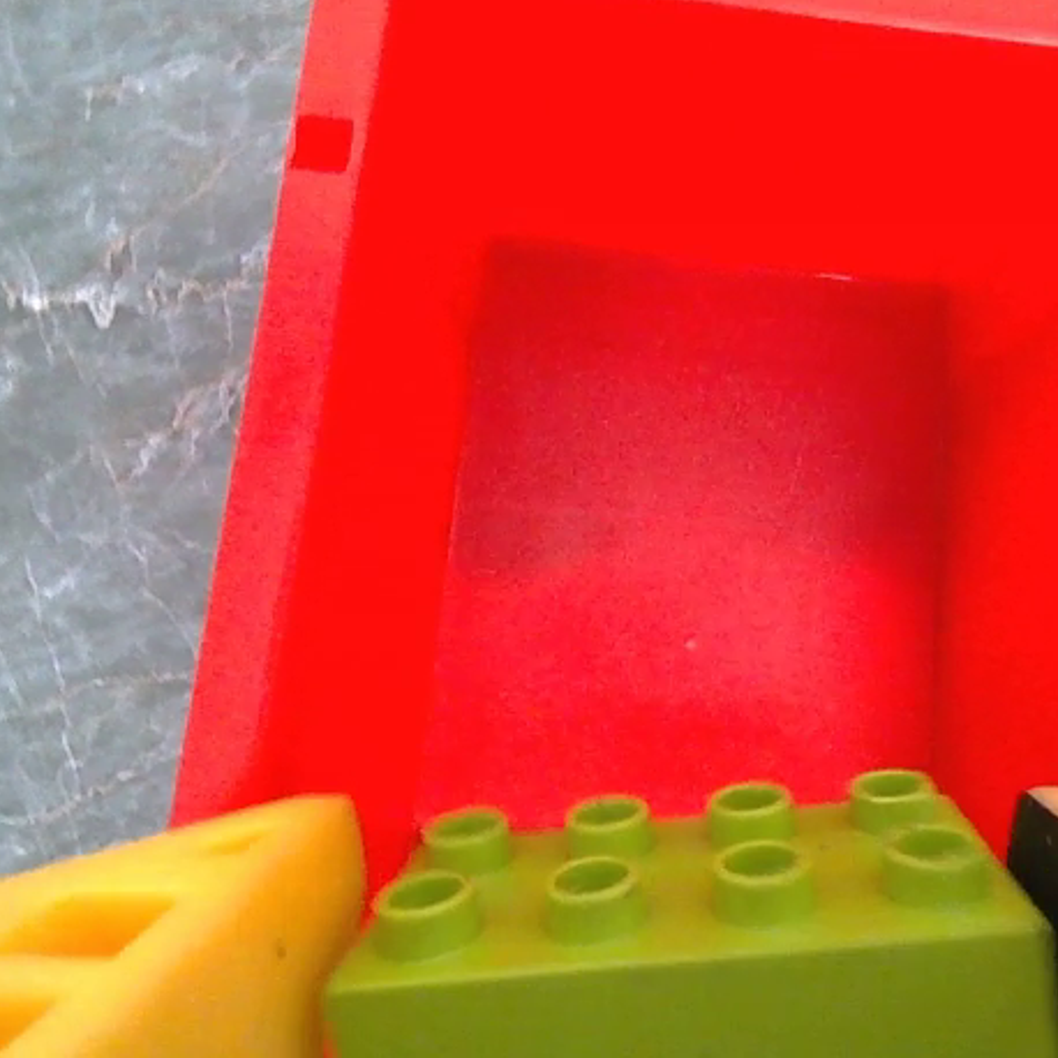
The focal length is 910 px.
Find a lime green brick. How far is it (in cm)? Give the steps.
Location: (754, 929)
Edge pixels: (375, 914), (1038, 914)
Size in the image = 1038 - 375 = 663 px
True size ≈ 5.7 cm
Distance from the camera = focal length * true size / size in the image = 910 * 5.7 / 663 = 7.8 cm
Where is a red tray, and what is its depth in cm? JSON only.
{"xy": [744, 386], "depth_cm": 18.6}
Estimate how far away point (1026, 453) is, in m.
0.152
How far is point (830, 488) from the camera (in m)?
0.184
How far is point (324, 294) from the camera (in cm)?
10.4
